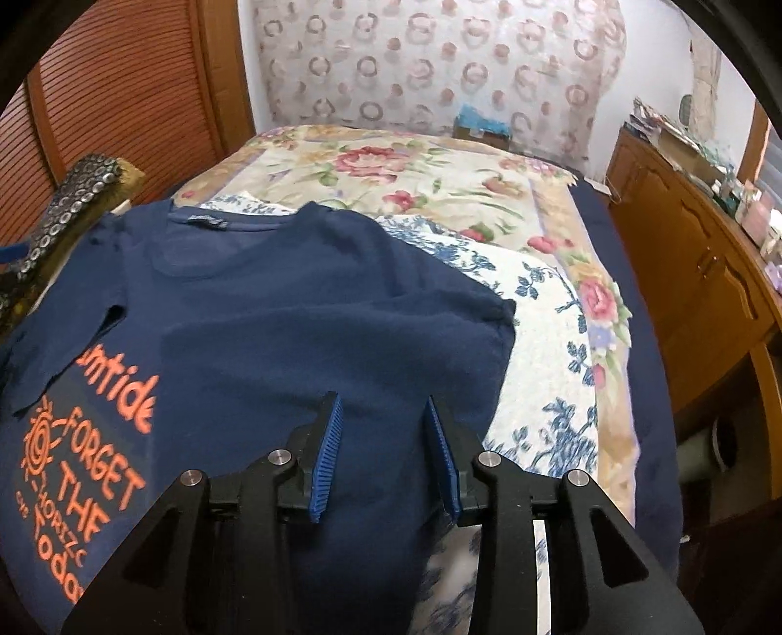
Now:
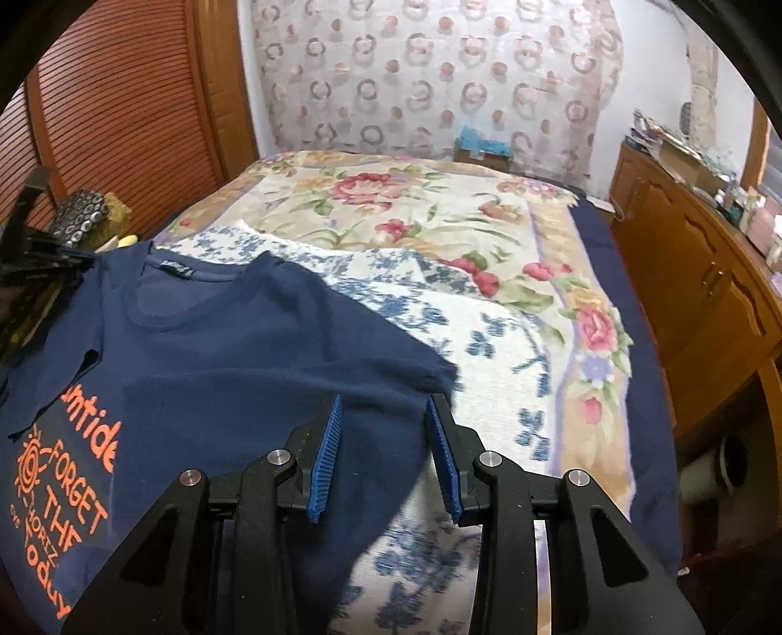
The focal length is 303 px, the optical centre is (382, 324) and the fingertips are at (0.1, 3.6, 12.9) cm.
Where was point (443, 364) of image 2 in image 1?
[502, 299]
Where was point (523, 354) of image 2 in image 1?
[562, 298]
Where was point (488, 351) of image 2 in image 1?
[533, 293]
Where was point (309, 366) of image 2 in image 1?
[376, 301]
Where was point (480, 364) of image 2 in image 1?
[528, 303]
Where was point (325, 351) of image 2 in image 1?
[389, 288]
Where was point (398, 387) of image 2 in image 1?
[465, 315]
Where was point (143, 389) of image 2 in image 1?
[188, 334]
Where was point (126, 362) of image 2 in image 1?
[161, 312]
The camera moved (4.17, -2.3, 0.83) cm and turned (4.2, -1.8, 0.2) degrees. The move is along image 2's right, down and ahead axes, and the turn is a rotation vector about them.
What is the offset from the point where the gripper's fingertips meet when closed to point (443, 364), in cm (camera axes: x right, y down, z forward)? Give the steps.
In image 1: (502, 299)
Lens distortion: too large to triangulate
Depth by eye ≈ 15.5 cm
Right of the camera = (x − centre x) × depth / focal length = (443 − 382) × 15.5 / 303 = 3.1 cm
Down from the camera = (y − centre y) × depth / focal length = (364 − 324) × 15.5 / 303 = 2.0 cm
From the fingertips = (right, down, depth) − fingertips = (3.1, 2.0, 15.5) − (0.1, 3.6, 12.9) = (3.0, -1.6, 2.6) cm
Would the fingertips close on that exact spot? no
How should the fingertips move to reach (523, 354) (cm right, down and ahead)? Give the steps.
In image 1: (562, 298)
Lens distortion: too large to triangulate
Depth by eye ≈ 16.7 cm
Right of the camera ≈ 8.4 cm
Down from the camera ≈ 1.8 cm
From the fingertips = (right, down, depth) − fingertips = (8.4, 1.8, 16.7) − (0.1, 3.6, 12.9) = (8.3, -1.8, 3.8) cm
Would the fingertips close on that exact spot? no
